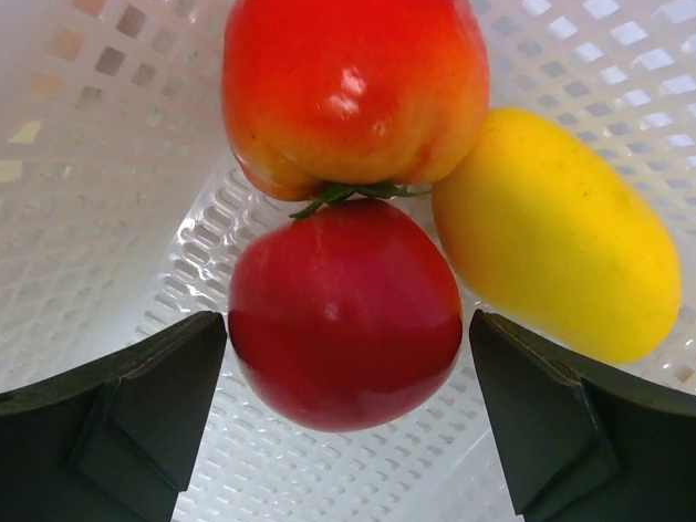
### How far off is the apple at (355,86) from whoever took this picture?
Close to 98mm.

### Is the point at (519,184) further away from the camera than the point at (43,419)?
yep

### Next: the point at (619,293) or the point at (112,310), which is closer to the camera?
The nearer one is the point at (619,293).

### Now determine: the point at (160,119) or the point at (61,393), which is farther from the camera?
The point at (160,119), it's more distant.

